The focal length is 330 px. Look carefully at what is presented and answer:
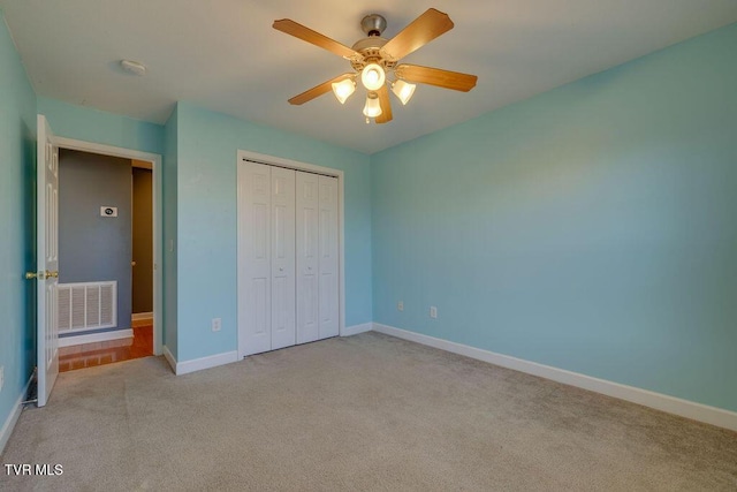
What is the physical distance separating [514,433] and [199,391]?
7.62 feet

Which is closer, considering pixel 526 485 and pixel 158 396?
pixel 526 485

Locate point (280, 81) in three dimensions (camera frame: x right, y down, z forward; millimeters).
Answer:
(-700, -1309, 2609)

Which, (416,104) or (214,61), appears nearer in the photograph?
(214,61)

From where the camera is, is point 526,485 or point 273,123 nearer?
point 526,485

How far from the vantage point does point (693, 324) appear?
7.09 ft

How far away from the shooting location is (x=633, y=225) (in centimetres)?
239

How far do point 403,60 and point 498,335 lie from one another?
257 cm

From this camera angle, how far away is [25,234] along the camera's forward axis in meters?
2.46

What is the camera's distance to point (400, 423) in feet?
7.02

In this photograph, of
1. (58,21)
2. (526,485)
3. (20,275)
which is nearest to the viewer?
(526,485)

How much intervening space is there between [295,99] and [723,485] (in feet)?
10.2

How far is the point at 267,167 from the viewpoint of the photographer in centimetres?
366

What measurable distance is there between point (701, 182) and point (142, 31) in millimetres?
3682

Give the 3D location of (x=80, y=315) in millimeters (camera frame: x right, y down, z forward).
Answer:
(-3511, 841, 3994)

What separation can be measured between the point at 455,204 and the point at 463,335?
1408mm

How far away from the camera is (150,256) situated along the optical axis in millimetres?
5277

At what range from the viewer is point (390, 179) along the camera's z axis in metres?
4.33

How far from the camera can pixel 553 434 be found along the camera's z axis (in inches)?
78.5

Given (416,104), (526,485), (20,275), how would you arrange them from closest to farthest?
(526,485)
(20,275)
(416,104)

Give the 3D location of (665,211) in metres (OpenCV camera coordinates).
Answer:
(2.04, -0.24, 2.26)

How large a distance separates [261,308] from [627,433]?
3.21 meters

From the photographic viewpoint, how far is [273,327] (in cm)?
369
